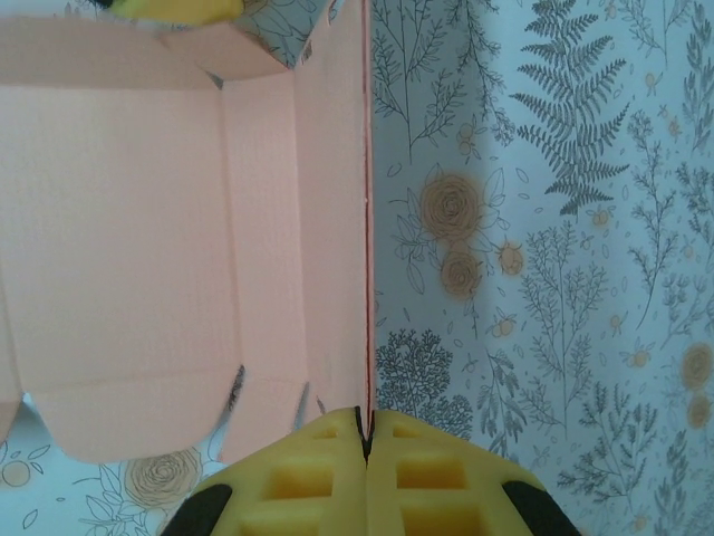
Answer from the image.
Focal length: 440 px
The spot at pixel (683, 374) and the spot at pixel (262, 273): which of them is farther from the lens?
The spot at pixel (683, 374).

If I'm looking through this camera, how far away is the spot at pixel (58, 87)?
18.3 centimeters.

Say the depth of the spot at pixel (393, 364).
26.8 centimeters.

